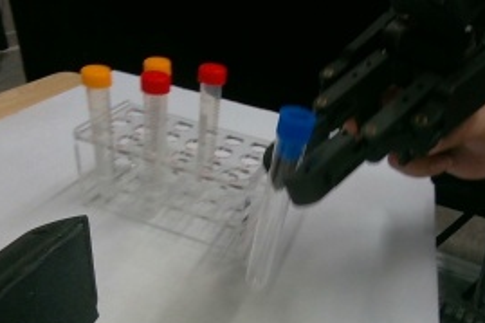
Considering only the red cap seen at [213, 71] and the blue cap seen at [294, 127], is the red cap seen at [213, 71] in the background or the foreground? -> the background
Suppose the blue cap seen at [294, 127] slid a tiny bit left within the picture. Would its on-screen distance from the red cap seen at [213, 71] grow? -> no
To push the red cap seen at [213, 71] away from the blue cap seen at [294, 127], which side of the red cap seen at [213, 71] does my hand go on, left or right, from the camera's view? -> right
